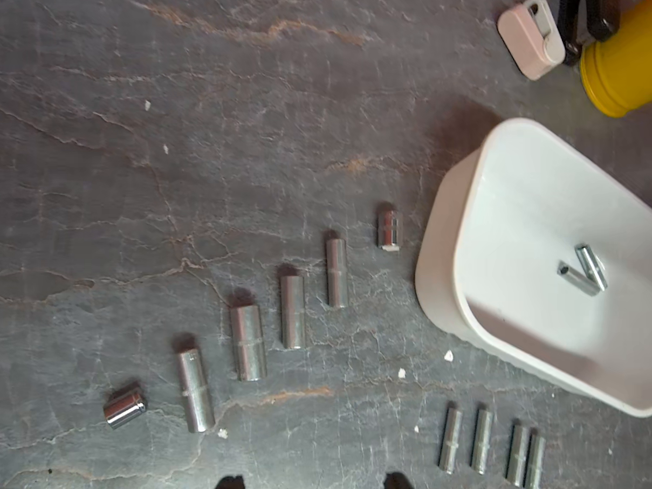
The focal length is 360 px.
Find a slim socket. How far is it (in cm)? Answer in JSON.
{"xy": [335, 245], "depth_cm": 27.0}
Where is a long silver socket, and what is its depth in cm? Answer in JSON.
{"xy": [246, 323], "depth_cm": 23.7}
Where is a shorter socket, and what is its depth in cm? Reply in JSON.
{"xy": [519, 440], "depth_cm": 31.9}
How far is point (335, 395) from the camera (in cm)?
27.2
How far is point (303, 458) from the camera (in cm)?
26.0
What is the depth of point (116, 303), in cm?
22.7
